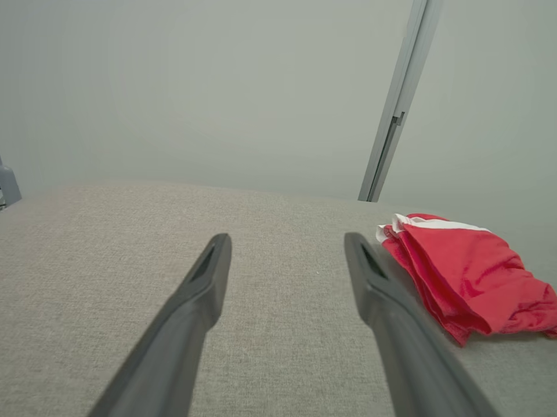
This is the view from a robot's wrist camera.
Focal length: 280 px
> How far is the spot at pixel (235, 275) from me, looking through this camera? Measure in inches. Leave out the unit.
11
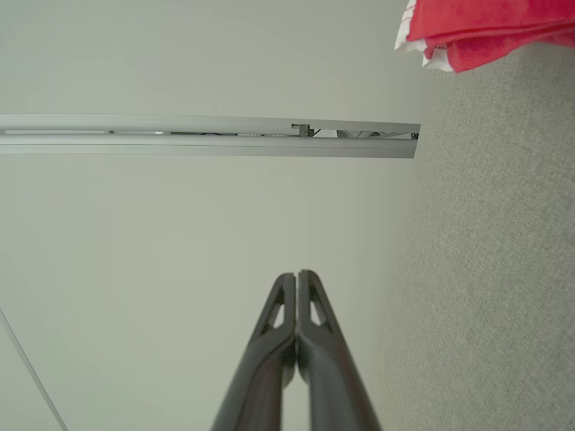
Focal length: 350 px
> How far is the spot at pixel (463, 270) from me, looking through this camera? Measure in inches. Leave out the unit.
10
